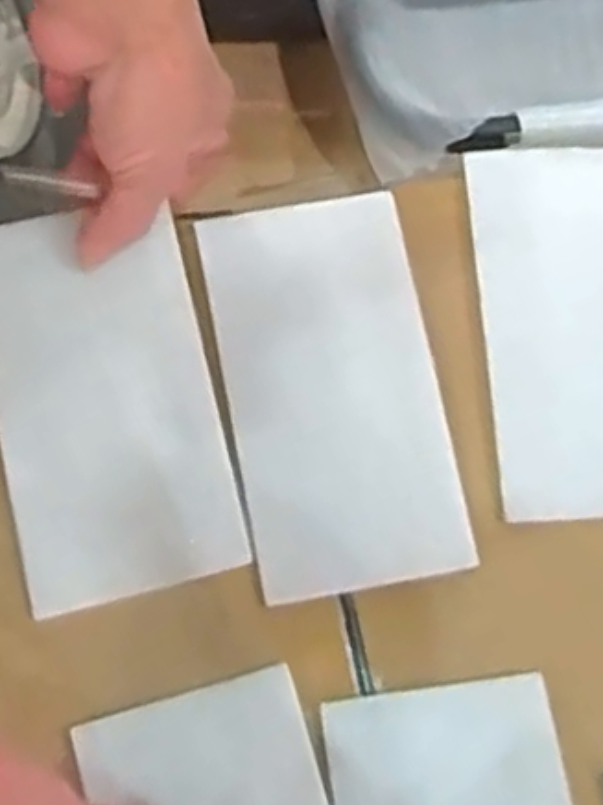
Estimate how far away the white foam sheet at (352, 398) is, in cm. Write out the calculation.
Opposite edges: (300, 203), (371, 587)
Actual size ≈ 14.5 cm
Size in the image = sqrt((371 - 300)^2 + (587 - 203)^2) = 391 px
Focal length ≈ 1130 px
Depth = focal length * actual size / size in the image = 1130 * 14.5 / 391 = 41.9 cm
